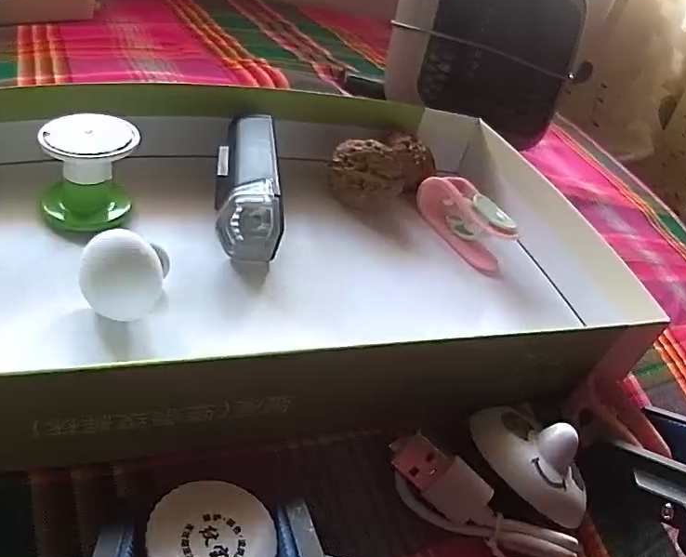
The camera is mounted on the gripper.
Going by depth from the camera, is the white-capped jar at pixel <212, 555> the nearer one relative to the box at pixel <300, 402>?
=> Yes
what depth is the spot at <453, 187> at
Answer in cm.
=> ~24.3 cm
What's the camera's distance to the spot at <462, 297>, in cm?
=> ~22.1 cm
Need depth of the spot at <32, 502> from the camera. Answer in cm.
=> ~10.9 cm
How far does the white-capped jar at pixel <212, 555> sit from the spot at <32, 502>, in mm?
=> ~47 mm
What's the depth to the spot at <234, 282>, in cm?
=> ~18.4 cm
